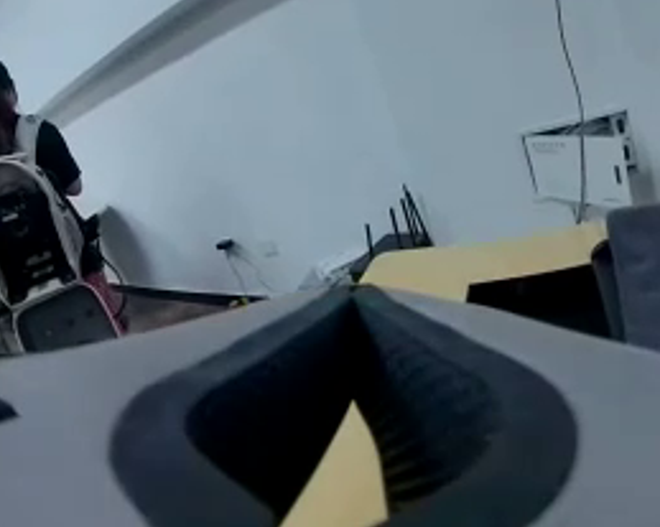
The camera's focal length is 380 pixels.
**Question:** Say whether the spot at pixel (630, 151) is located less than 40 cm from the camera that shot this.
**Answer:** nope

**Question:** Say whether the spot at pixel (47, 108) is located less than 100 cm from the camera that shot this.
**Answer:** nope

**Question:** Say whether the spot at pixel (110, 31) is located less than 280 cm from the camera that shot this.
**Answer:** yep

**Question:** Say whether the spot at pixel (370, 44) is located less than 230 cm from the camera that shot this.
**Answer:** yep

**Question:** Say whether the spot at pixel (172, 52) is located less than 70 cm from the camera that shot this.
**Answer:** nope

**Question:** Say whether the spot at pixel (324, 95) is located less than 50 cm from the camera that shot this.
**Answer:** nope

